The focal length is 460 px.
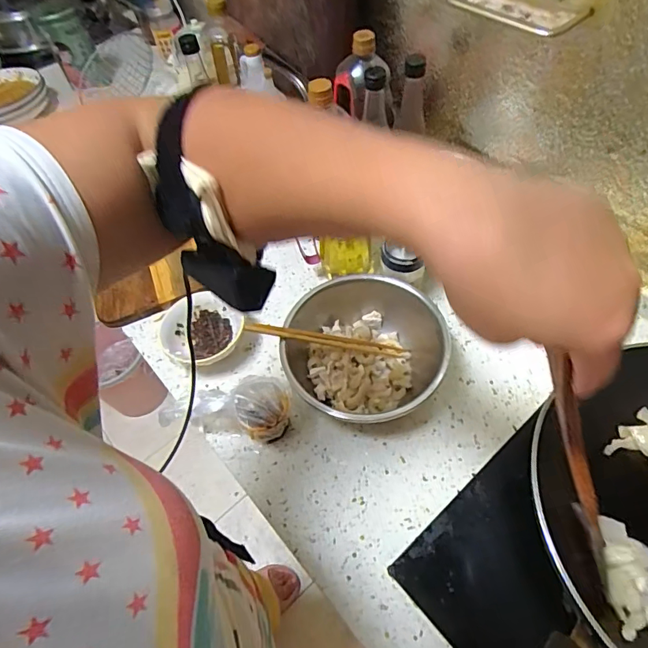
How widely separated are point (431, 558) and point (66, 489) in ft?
1.390

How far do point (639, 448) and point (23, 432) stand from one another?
1.819ft

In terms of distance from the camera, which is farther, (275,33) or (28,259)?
(275,33)

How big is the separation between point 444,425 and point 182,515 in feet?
1.369

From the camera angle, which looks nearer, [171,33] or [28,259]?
[28,259]

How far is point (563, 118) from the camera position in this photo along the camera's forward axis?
606 millimetres

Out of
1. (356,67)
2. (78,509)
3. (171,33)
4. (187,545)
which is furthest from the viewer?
(171,33)

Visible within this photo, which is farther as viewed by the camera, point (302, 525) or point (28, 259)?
point (302, 525)

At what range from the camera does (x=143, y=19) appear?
1149mm

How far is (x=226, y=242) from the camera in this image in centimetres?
26.7

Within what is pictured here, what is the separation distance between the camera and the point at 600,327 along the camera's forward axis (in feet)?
0.604

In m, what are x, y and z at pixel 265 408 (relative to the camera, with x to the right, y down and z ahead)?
(-0.072, 0.104, 0.560)

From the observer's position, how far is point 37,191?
8.41 inches

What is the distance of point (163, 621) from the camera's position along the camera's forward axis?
0.224m

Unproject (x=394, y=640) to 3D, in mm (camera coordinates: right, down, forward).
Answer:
(75, 337, 485)

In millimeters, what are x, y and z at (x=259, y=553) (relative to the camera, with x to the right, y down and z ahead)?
(-174, 619, 1228)

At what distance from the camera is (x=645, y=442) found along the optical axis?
48.5 cm

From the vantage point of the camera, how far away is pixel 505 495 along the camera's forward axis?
537mm

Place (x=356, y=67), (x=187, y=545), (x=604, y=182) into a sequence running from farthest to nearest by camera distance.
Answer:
(x=356, y=67), (x=604, y=182), (x=187, y=545)

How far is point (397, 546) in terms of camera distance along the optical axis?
532mm

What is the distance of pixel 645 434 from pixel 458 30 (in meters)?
0.597

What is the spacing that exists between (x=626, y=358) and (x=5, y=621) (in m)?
0.531

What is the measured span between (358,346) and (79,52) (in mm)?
962
